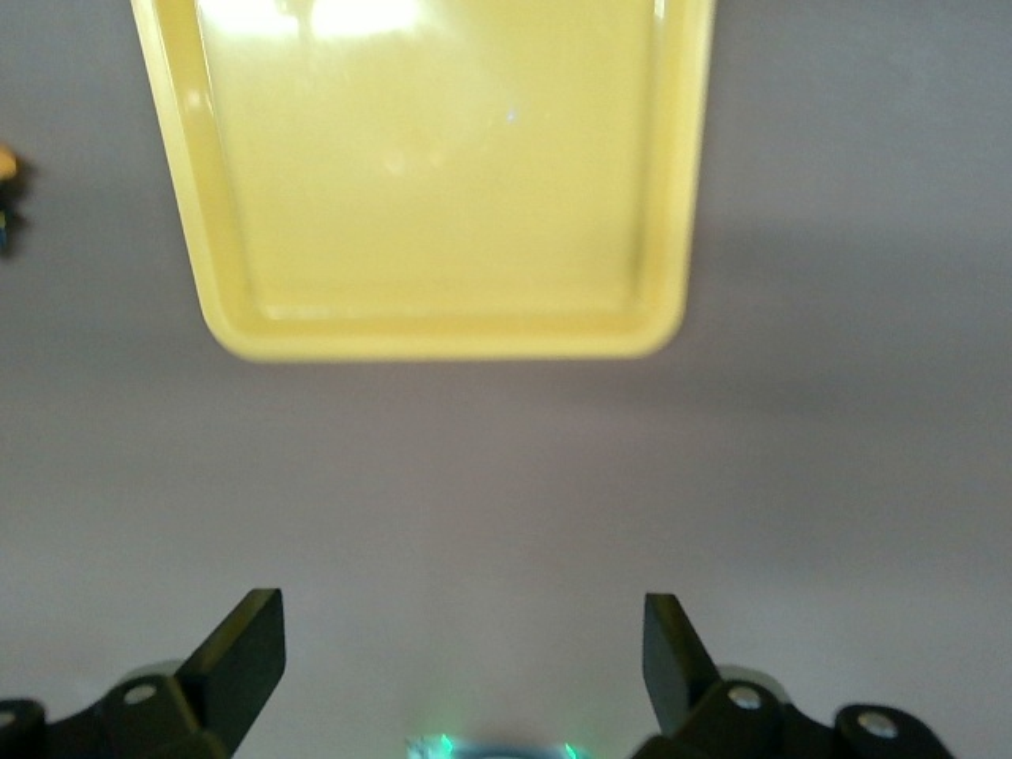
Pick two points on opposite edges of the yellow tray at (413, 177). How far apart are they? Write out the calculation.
Actual span ~ 33.7 cm
Edge pixels: (174, 180), (694, 180)
Span in pixels = 694 - 174 = 520 px
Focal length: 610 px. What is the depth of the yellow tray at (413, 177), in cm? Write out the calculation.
Depth = focal length * actual span / span in pixels = 610 * 33.7 / 520 = 39.5 cm
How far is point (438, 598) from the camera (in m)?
0.570
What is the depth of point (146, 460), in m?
0.512
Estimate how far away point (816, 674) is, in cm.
60.5
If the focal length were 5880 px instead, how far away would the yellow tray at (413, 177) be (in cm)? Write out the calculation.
Depth = focal length * actual span / span in pixels = 5880 * 33.7 / 520 = 381.1 cm
